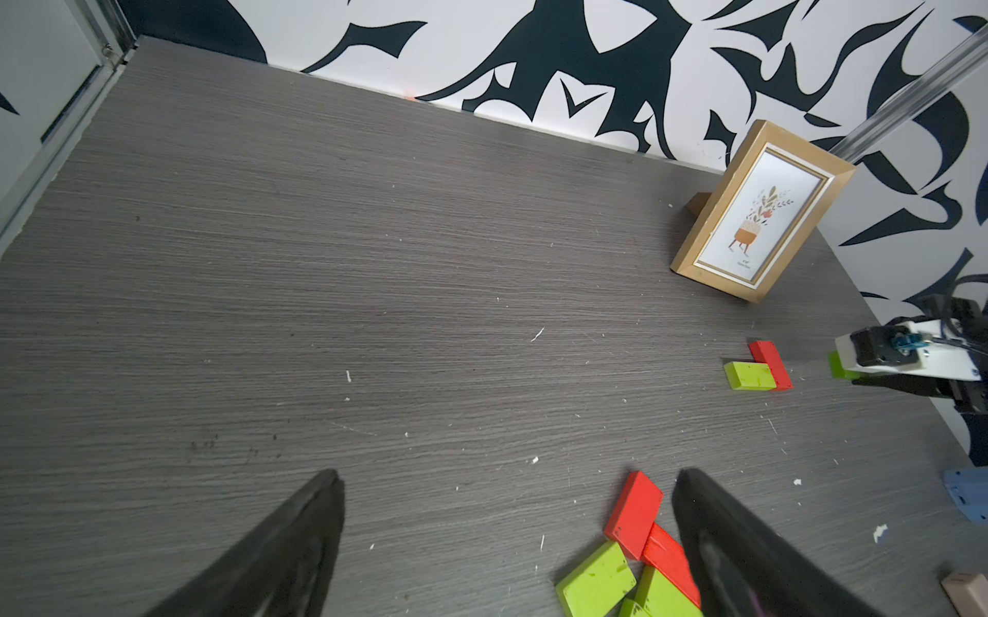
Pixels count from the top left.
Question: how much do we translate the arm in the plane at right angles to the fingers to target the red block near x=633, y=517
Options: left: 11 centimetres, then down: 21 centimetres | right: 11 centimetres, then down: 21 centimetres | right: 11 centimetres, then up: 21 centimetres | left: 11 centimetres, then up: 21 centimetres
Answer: right: 11 centimetres, then down: 21 centimetres

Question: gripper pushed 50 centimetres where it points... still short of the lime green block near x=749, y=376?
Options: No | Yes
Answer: No

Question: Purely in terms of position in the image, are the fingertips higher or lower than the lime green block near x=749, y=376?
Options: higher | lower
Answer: lower

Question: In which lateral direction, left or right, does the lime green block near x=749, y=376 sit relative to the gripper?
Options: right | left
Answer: right

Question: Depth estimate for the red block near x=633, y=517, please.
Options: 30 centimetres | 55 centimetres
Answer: 30 centimetres

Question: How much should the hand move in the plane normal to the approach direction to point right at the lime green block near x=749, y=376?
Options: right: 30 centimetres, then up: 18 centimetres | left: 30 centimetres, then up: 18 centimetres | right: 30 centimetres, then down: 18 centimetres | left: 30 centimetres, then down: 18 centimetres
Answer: right: 30 centimetres, then down: 18 centimetres

